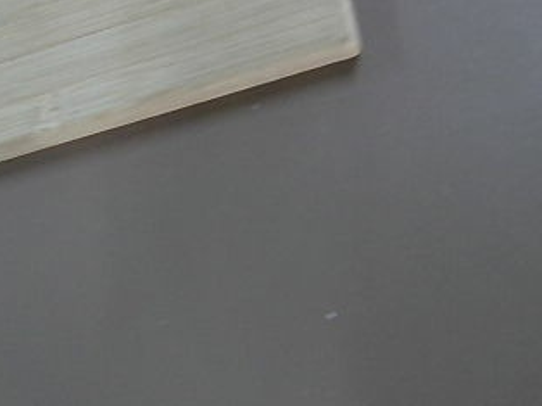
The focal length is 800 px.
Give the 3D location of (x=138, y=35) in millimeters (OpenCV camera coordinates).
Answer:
(-59, -76, 364)

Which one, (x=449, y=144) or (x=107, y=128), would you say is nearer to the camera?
(x=449, y=144)

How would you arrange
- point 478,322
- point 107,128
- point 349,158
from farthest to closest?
1. point 107,128
2. point 349,158
3. point 478,322

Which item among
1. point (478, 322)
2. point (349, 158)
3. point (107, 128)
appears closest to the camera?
point (478, 322)

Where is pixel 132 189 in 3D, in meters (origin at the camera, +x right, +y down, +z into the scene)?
(-0.063, -0.006, 0.367)

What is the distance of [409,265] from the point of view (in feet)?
1.04

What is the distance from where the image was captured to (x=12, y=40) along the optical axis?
38.5 cm

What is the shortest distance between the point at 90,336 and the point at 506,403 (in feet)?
0.58

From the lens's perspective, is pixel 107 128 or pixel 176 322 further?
pixel 107 128

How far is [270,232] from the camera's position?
1.118 ft

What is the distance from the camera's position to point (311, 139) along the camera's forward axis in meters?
0.34

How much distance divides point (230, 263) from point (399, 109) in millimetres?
97

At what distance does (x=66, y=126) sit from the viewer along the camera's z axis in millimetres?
367

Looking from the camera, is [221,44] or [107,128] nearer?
[221,44]

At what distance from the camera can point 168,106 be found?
362 mm

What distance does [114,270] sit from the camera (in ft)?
1.18

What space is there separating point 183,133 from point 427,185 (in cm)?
11.4

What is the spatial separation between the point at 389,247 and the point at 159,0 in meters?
0.15

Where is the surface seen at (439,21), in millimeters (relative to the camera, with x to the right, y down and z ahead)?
(72, -78, 338)

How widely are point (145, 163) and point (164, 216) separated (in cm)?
2.8

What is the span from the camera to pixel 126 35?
366mm

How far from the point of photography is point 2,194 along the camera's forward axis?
0.39 metres

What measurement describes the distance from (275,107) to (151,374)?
0.414 feet
